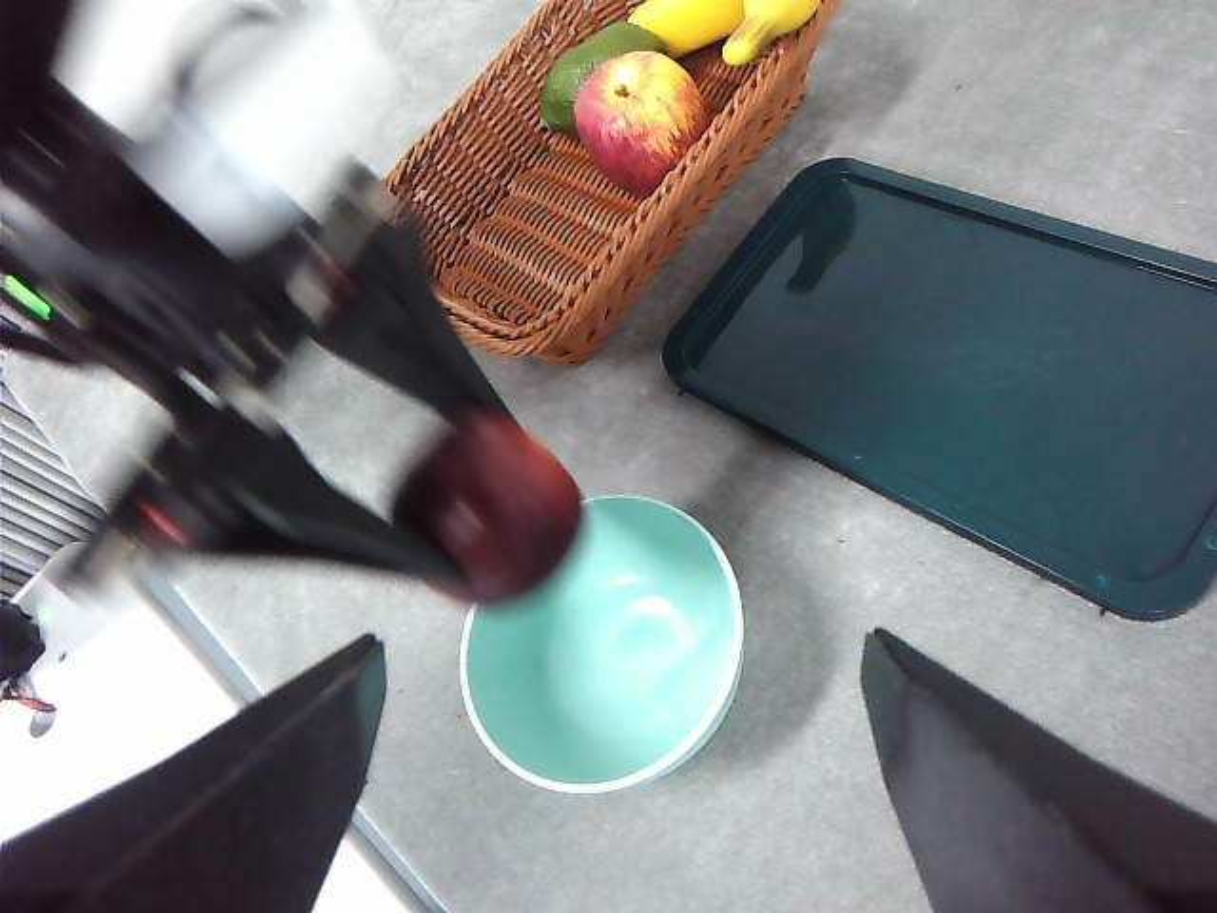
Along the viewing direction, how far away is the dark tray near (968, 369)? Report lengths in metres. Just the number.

0.396

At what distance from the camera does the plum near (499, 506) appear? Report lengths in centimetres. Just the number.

23.1

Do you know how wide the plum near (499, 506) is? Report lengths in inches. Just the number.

1.6

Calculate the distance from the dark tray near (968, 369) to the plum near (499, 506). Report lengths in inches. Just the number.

10.2

